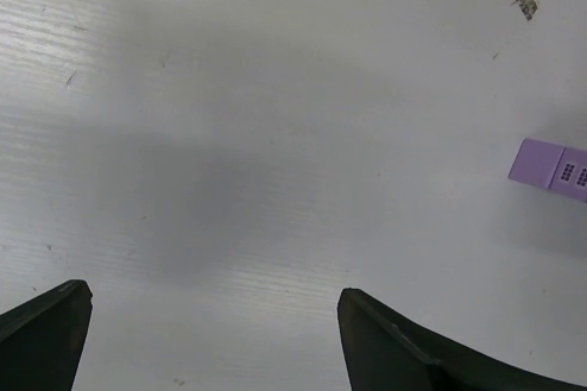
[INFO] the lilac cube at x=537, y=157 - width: 1.1 inches
